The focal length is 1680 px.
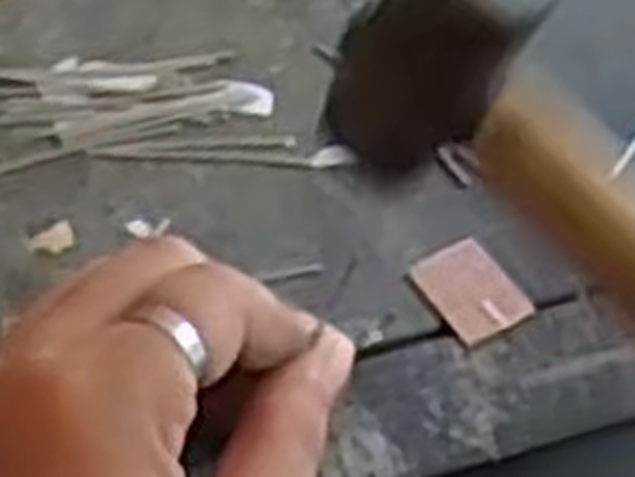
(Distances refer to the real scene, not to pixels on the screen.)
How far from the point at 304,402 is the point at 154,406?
43mm

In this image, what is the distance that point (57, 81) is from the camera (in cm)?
40.4

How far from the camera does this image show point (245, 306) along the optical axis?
309 mm

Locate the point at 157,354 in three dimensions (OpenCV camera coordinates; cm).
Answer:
(-2.8, 2.0, 29.1)

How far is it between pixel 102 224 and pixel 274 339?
82 millimetres

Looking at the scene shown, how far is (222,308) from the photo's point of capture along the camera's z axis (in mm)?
305

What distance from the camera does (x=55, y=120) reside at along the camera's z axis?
0.397m

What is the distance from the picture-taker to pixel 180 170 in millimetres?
393

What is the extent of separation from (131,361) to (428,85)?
74mm

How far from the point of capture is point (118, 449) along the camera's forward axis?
0.916ft

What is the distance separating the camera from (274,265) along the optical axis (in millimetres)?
382

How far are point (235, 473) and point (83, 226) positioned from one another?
0.092 meters

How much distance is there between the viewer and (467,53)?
247 millimetres

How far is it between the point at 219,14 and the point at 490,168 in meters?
0.180

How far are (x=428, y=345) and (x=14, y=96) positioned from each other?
0.379ft

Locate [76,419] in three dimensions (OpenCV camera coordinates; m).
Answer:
(-0.041, 0.031, 0.280)

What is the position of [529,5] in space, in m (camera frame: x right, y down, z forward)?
(0.030, -0.033, 0.243)

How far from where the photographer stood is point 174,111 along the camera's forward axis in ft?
1.318
